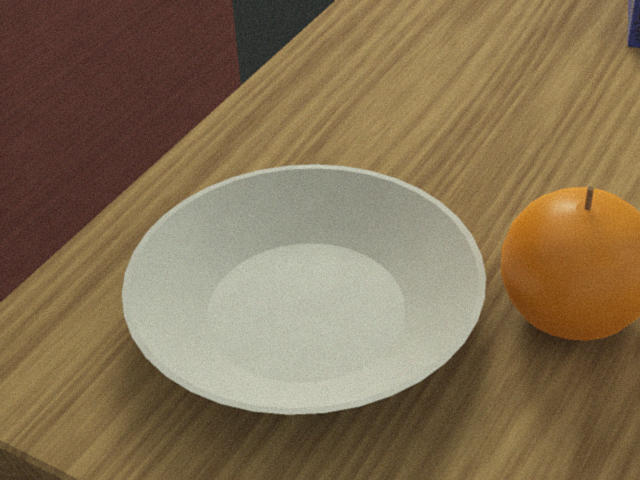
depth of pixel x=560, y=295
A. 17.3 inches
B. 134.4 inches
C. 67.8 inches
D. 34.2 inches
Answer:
A
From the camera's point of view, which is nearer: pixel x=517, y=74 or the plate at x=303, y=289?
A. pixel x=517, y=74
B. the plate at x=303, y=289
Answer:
B
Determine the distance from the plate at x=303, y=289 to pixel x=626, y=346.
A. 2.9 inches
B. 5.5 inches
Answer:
B
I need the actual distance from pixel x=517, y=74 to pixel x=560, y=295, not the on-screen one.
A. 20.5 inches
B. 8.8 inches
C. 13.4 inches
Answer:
B
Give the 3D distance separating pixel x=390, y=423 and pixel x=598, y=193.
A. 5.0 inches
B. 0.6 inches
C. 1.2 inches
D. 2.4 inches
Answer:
A
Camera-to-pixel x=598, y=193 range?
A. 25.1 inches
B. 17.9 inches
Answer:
B
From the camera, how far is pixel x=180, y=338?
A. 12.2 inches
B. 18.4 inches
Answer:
B
